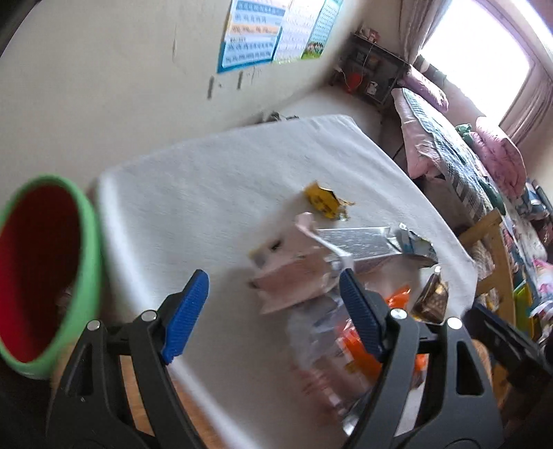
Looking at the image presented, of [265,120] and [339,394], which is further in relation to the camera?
[265,120]

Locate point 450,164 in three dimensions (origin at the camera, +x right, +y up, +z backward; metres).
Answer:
(0.524, 0.158, -0.458)

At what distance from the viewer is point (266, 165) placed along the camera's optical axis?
29.6cm

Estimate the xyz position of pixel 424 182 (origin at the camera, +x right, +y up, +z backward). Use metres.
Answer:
(0.467, 0.109, -0.537)

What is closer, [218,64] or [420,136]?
[218,64]

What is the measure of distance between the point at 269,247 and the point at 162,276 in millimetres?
106

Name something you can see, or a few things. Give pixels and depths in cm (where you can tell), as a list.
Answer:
- bed [466,155]
- small yellow wrapper [323,202]: 24.9 cm
- pink wrapper [293,272]: 15.9 cm

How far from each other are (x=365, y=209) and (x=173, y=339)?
30.3 centimetres

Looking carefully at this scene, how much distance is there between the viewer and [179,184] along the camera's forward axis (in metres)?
0.238

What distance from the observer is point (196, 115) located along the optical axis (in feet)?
2.094

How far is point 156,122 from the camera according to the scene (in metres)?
0.491

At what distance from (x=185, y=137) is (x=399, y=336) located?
0.775m

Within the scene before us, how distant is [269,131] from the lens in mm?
346

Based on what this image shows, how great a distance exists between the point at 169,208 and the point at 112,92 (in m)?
0.363

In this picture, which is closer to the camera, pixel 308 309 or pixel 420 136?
pixel 308 309

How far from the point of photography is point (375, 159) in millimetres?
400

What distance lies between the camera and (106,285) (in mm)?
145

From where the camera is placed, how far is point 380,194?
336mm
